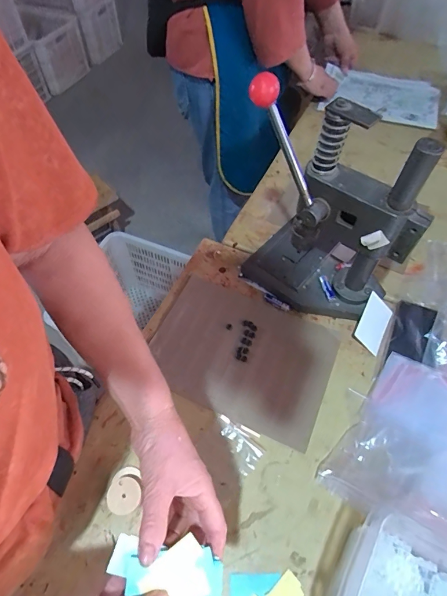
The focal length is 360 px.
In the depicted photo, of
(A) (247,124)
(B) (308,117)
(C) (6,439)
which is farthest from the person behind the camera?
(B) (308,117)

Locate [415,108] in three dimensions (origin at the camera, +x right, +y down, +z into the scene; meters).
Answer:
(0.533, -0.523, 1.017)

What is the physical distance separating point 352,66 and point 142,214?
1.410 metres

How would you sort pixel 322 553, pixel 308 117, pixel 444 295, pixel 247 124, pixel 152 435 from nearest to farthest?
1. pixel 152 435
2. pixel 322 553
3. pixel 444 295
4. pixel 247 124
5. pixel 308 117

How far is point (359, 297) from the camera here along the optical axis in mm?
604

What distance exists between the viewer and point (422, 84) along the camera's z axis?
1.096 m

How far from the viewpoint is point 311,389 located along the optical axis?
1.775 feet

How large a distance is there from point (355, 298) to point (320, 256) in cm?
10.2

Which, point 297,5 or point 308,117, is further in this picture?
point 308,117

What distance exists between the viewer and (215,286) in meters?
0.640

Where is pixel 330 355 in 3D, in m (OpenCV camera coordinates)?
(0.168, 0.091, 0.564)

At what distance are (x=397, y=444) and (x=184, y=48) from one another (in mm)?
892

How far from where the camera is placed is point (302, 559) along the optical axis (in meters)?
0.428

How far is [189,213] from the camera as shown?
1976mm

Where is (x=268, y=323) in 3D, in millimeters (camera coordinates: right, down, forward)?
(77, 44, 607)

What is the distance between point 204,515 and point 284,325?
34.2 centimetres

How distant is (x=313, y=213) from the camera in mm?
502

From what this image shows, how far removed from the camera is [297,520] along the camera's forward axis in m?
0.450

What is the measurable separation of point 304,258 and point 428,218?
22.8 cm

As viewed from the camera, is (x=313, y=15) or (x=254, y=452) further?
(x=313, y=15)

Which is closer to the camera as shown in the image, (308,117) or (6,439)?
(6,439)

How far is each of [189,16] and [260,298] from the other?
0.623 meters

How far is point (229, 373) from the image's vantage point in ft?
1.846
